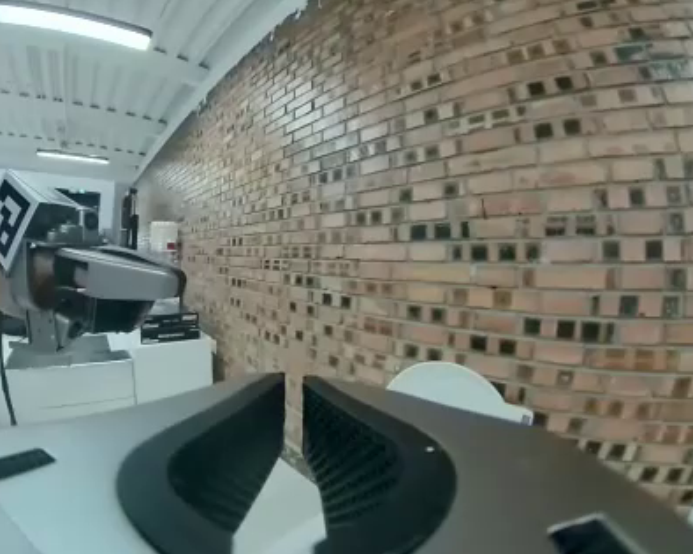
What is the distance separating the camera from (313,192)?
1.07m

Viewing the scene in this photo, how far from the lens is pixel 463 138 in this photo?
70.2 centimetres

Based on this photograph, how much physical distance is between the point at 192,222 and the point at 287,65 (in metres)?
1.42

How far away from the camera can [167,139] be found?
8.223ft

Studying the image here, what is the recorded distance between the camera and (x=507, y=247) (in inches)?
26.28

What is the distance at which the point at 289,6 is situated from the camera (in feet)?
3.59

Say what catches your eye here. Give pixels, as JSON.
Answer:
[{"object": "lid", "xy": [451, 389]}]

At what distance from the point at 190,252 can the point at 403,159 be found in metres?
1.85

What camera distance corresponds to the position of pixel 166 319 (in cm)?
132.8

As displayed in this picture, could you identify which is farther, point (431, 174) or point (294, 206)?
point (294, 206)

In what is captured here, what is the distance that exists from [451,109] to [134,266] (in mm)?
888

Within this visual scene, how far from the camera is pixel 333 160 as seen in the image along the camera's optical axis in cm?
99.5

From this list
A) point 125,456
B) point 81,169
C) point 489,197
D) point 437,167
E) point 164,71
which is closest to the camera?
point 125,456

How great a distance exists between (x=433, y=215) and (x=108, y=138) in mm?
4816

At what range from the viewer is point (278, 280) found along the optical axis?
1228 millimetres

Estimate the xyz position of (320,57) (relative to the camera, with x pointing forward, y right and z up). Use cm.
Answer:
(99.2, -7.6, 102.1)

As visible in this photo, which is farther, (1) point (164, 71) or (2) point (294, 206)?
(1) point (164, 71)

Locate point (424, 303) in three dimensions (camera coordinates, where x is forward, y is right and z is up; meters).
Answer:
(0.814, 0.238, -0.081)
